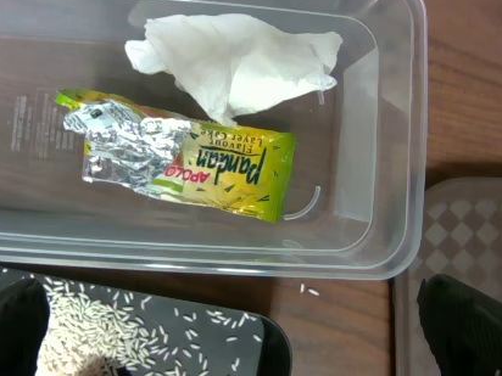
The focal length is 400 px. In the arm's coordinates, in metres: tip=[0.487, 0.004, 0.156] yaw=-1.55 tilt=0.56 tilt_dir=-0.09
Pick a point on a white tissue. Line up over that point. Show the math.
White tissue: pixel (244, 66)
Going straight down, the gripper lands at: (221, 257)
Error right in the picture: about 0.012 m
Error up in the picture: about 0.094 m
Picture right, in the arm's axes = (cos(yaw), sin(yaw)) = (cos(-1.55), sin(-1.55)) = (0.021, -1.000)
Picture up, in the arm's axes = (-sin(yaw), cos(yaw)) = (1.000, 0.021)
Move = error right * picture right + error up * picture up = 0.012 * (0.021, -1.000) + 0.094 * (1.000, 0.021) = (0.094, -0.010) m
Goal = tip + move = (0.487, 0.004) + (0.094, -0.010) = (0.581, -0.006) m
Distance to move = sqrt(0.094^2 + (-0.010)^2) = 0.095 m
Lined up already (within 0.02 m)? 0.095 >= 0.02, so no
